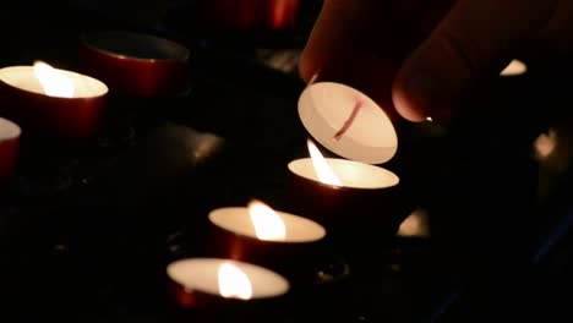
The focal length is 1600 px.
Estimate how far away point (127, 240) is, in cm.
55.0
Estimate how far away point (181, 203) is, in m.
0.591
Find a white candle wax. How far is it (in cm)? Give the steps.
Location: (211, 277)
Endpoints: (167, 269), (289, 285)
Size in pixels = sqrt((289 - 167)^2 + (285 - 269)^2) = 123 px
Actual size: about 3.8 cm
Distance = focal length * actual size / size in pixels = 1600 * 3.8 / 123 = 49.4 cm
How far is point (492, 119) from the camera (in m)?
0.708
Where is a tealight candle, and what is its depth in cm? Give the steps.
Location: (222, 283)
Endpoints: (170, 282), (289, 284)
Size in pixels = sqrt((289 - 170)^2 + (284 - 282)^2) = 119 px
Actual size: about 3.7 cm
Distance = focal length * actual size / size in pixels = 1600 * 3.7 / 119 = 49.7 cm
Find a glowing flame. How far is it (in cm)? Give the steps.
Location: (322, 167)
Endpoints: (307, 141), (334, 185)
Size in pixels = sqrt((334 - 307)^2 + (185 - 141)^2) = 52 px
Actual size: about 1.9 cm
Distance = focal length * actual size / size in pixels = 1600 * 1.9 / 52 = 58.5 cm
